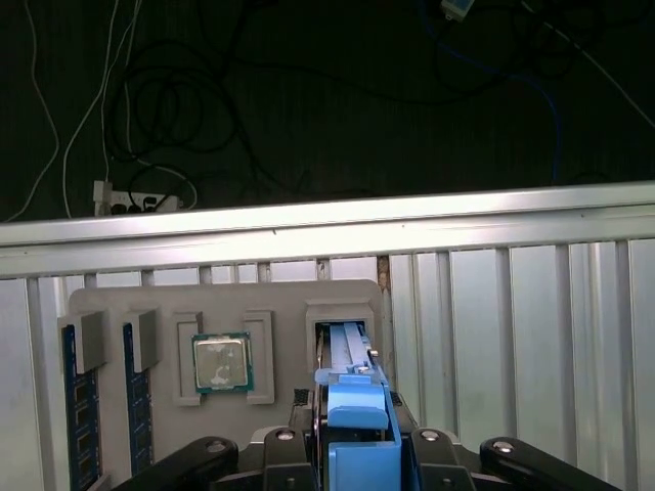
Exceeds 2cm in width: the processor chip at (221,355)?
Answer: Yes
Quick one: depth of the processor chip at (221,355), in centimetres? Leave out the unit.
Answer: 25.5
